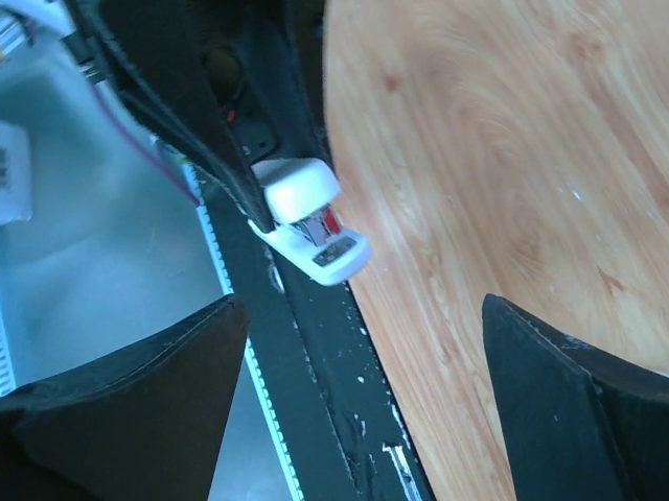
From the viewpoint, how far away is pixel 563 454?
79 mm

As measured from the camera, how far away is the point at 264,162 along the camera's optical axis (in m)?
0.205

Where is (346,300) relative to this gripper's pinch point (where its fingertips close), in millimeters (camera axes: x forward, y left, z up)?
(273, -8, -29)

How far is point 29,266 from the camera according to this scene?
0.605 meters

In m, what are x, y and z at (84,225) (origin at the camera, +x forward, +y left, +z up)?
(0.572, 0.308, 0.030)

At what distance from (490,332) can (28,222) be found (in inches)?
26.02

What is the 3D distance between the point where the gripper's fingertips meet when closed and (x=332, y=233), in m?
0.057

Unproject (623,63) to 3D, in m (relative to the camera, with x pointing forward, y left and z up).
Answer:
(0.344, -0.235, 0.152)

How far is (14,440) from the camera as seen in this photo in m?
0.054

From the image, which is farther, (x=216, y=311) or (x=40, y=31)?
(x=40, y=31)

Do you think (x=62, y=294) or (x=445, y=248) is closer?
(x=445, y=248)

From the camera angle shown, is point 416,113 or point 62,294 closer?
point 416,113

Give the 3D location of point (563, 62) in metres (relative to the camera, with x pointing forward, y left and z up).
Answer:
(0.363, -0.194, 0.160)

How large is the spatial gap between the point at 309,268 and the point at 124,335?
1.354 ft

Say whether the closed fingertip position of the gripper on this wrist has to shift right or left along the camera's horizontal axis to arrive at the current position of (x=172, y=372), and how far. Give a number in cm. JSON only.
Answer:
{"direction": "left", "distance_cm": 3.6}

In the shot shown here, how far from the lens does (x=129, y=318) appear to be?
53.0 cm

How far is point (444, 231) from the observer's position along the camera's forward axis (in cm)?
39.3

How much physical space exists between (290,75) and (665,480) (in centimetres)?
15.4

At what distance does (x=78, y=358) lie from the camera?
557 millimetres

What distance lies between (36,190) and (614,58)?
677 millimetres

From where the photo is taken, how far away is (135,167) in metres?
0.546

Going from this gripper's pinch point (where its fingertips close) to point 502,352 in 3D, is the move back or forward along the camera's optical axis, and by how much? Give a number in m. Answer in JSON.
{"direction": "back", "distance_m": 0.033}

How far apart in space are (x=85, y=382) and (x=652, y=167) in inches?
15.51

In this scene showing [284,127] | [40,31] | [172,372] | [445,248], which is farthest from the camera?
[40,31]

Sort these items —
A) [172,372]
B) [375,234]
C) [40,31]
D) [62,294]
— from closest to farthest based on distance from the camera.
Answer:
1. [172,372]
2. [375,234]
3. [62,294]
4. [40,31]

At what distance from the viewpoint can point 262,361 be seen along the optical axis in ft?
1.472

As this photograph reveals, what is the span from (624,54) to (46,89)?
683 mm
